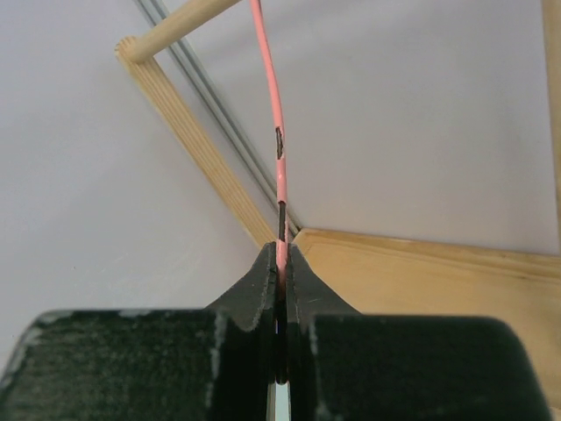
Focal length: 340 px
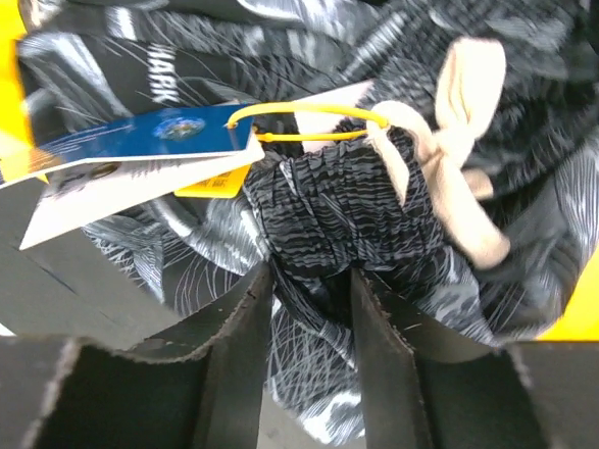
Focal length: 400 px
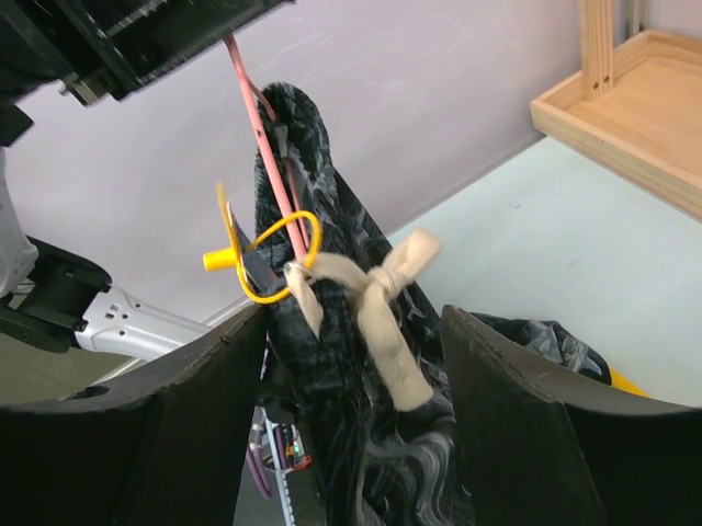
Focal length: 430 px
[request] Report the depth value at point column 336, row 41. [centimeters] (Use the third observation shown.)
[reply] 60
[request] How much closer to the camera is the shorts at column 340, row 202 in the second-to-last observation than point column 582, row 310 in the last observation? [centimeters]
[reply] 41
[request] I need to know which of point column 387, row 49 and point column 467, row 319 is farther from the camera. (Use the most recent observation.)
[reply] point column 387, row 49
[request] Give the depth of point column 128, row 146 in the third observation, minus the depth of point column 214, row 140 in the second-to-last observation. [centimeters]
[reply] 48
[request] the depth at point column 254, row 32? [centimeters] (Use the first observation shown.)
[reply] 51
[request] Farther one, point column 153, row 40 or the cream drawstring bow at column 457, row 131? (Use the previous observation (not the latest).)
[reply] point column 153, row 40
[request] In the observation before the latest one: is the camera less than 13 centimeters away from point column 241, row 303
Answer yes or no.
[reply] yes
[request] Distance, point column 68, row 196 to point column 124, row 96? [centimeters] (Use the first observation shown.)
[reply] 19
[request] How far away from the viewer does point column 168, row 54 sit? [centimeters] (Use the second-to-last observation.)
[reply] 13
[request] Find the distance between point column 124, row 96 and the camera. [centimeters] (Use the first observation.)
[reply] 56
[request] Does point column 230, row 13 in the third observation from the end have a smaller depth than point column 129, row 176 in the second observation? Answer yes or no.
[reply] no
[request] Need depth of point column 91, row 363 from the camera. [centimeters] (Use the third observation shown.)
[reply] 88
